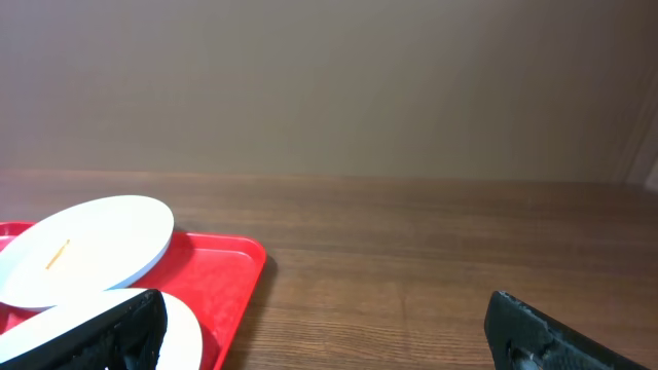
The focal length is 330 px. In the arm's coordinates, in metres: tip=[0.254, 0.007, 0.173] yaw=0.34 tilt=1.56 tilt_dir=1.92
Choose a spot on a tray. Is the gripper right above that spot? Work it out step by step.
Tray: at (221, 272)
Spot straight below the gripper: below the image
Gap right in the image: about -0.121 m
Gap up in the image: about 0.227 m
Image right, in the arm's axes = (cos(yaw), sin(yaw)) = (cos(0.34), sin(0.34)) = (0.943, 0.333)
Image up, in the arm's axes = (-sin(yaw), cos(yaw)) = (-0.333, 0.943)
Move = gap right * image right + gap up * image up = -0.121 * (0.943, 0.333) + 0.227 * (-0.333, 0.943) = (-0.190, 0.174) m
New position = tip + move = (0.254, 0.007) + (-0.190, 0.174) = (0.064, 0.181) m
Length of the move = sqrt((-0.190)^2 + 0.174^2) = 0.258 m
Lined up (within 0.02 m)? 0.258 >= 0.02, so no
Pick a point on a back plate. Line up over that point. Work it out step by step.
Back plate: at (87, 247)
Spot straight below the gripper: below the image
Gap right in the image: about -0.296 m
Gap up in the image: about 0.261 m
Image right, in the arm's axes = (cos(yaw), sin(yaw)) = (cos(0.34), sin(0.34)) = (0.943, 0.333)
Image up, in the arm's axes = (-sin(yaw), cos(yaw)) = (-0.333, 0.943)
Move = gap right * image right + gap up * image up = -0.296 * (0.943, 0.333) + 0.261 * (-0.333, 0.943) = (-0.366, 0.148) m
New position = tip + move = (0.254, 0.007) + (-0.366, 0.148) = (-0.112, 0.155) m
Length of the move = sqrt((-0.366)^2 + 0.148^2) = 0.395 m
Lined up before the move (within 0.02 m)? 0.395 >= 0.02, so no
